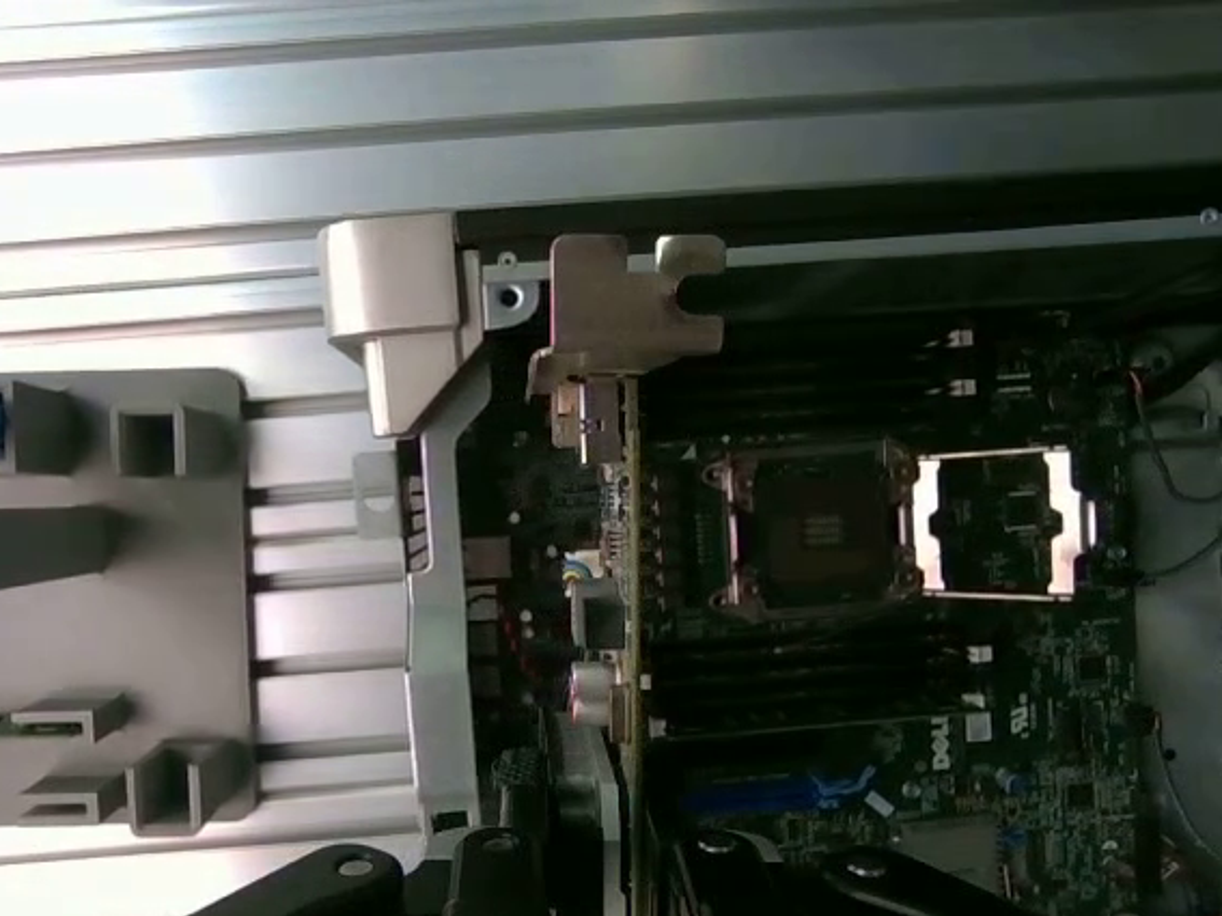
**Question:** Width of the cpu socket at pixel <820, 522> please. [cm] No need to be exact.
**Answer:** 8

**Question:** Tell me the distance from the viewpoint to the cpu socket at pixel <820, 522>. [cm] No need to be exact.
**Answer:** 37

